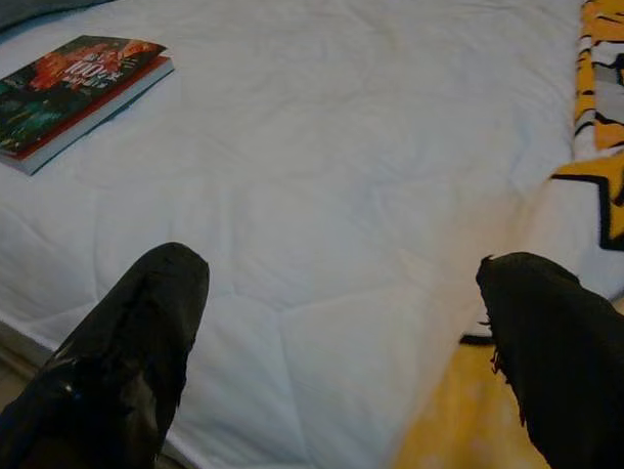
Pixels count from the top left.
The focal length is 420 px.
The book seen at 72,83 sits 42.8 cm from the camera.
From the viewpoint of this photo, pixel 486,211 is 30.9 cm away.
Pixel 392,132 lies at roughly 37.9 cm from the camera.
The camera is separated from pixel 105,39 by 49.0 cm.
The Euclidean distance from the book seen at 72,83 to pixel 392,132 measures 33.1 cm.
From the viewpoint of this photo, pixel 134,291 is 7.4 cm away.
The depth at pixel 193,200 is 33.3 cm.
